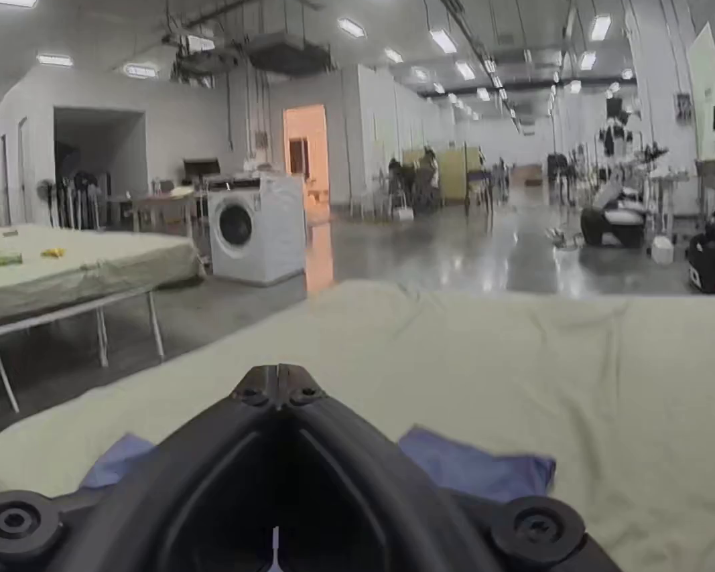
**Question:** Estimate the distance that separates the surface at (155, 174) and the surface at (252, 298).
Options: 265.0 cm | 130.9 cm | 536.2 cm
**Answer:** 536.2 cm

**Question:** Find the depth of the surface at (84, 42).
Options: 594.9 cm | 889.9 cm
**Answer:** 594.9 cm

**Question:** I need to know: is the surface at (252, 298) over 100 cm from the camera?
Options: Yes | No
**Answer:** Yes

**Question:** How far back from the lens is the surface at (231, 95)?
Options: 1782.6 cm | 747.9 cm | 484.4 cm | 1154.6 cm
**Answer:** 747.9 cm

